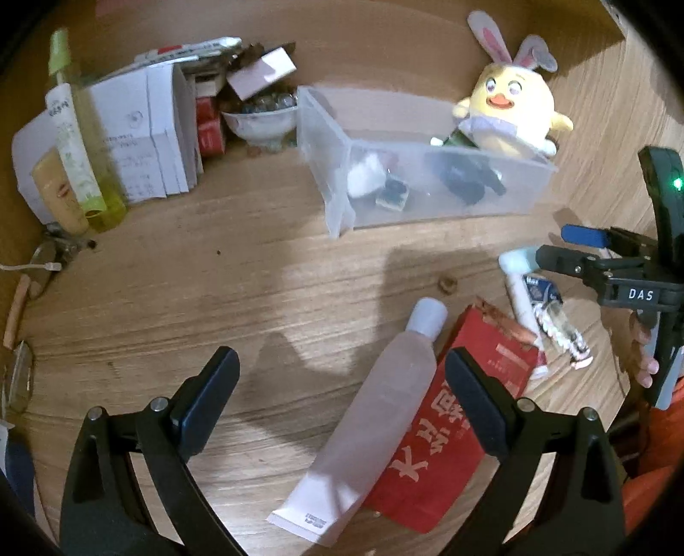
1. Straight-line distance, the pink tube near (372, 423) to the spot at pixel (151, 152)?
Approx. 0.263 m
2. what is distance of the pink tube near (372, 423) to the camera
Approx. 0.105 m
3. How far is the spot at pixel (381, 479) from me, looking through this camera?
Approx. 0.095 m
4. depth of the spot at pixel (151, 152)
Approx. 0.169 m
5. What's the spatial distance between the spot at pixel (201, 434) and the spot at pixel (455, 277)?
Approx. 0.184 m
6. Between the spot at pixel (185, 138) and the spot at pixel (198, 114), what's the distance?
Approx. 0.039 m
